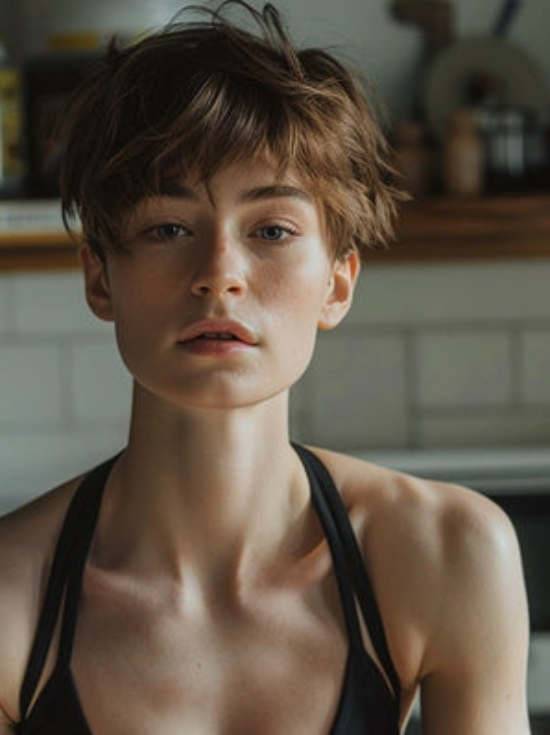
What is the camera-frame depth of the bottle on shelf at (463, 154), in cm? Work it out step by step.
Edges: (463, 110), (463, 197)
Actual size across the view ≈ 11.8 cm
Size in the image = 197 - 110 = 87 px
Focal length ≈ 1640 px
Depth = focal length * actual size / size in the image = 1640 * 11.8 / 87 = 222.4 cm
